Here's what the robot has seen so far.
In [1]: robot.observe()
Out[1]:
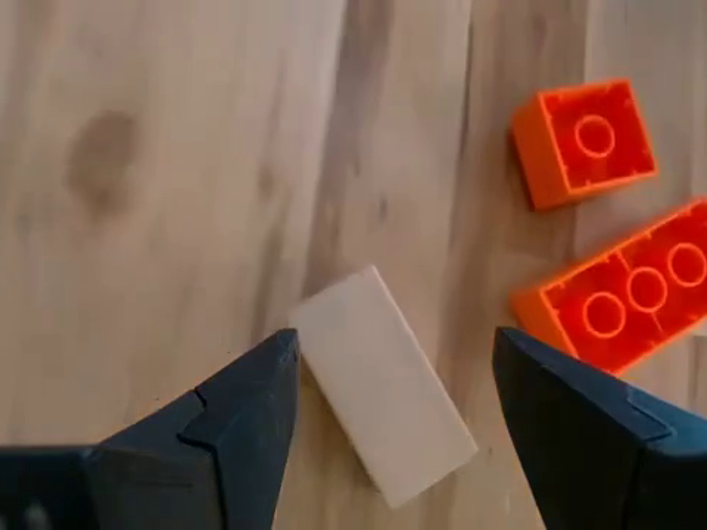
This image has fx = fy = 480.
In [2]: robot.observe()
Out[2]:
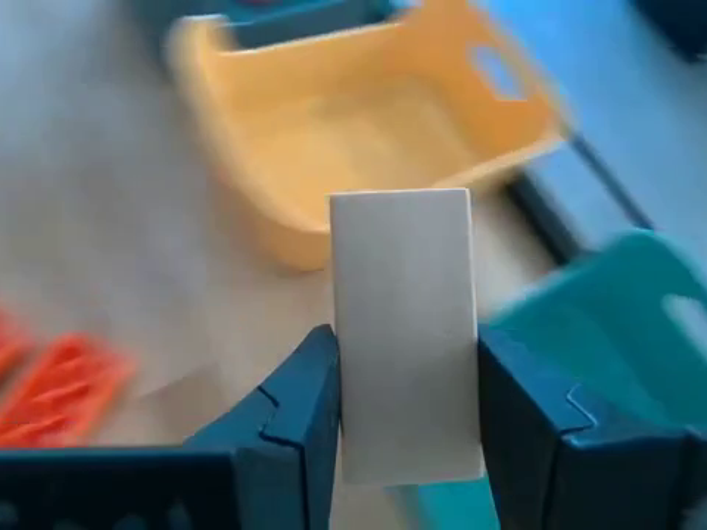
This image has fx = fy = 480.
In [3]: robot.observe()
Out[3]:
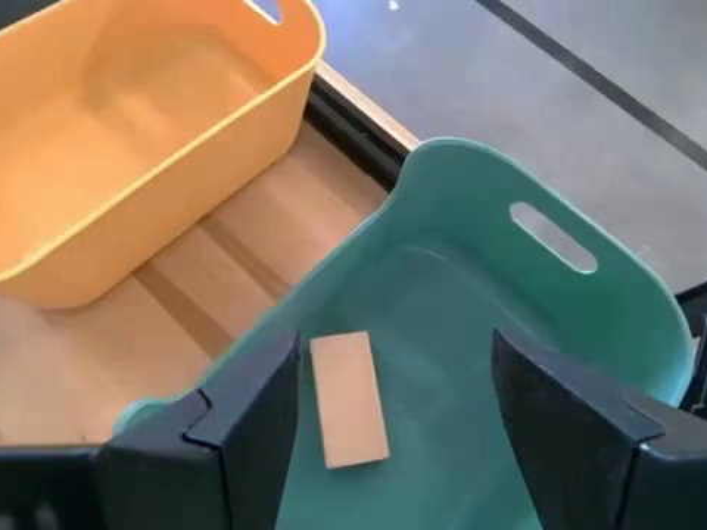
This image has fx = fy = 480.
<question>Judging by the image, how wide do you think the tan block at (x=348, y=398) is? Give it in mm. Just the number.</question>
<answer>29</answer>
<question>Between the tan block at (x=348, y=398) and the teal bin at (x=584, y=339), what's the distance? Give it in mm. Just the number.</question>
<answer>122</answer>
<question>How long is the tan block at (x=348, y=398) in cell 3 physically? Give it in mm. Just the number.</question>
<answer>60</answer>
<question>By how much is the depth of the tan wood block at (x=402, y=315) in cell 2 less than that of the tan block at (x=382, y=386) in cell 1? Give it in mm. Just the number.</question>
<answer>34</answer>
